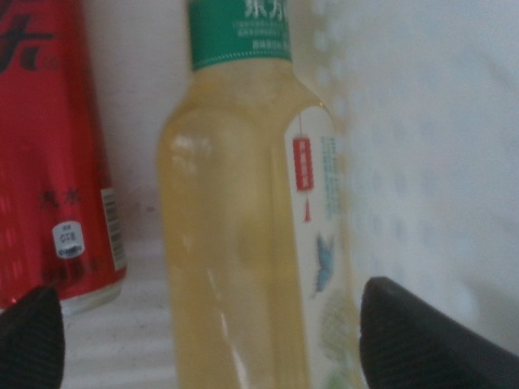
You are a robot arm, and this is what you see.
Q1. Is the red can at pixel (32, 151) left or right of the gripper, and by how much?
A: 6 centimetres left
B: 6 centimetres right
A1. A

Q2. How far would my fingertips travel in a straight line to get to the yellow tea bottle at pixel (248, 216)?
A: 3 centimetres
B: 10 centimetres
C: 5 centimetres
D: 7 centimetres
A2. C

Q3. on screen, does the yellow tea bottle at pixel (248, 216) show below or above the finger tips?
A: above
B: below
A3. A

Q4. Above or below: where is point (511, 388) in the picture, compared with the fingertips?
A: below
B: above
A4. A

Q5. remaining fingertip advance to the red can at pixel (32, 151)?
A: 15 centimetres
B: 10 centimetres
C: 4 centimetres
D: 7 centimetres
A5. D

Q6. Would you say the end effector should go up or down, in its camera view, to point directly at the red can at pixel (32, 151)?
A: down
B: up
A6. B

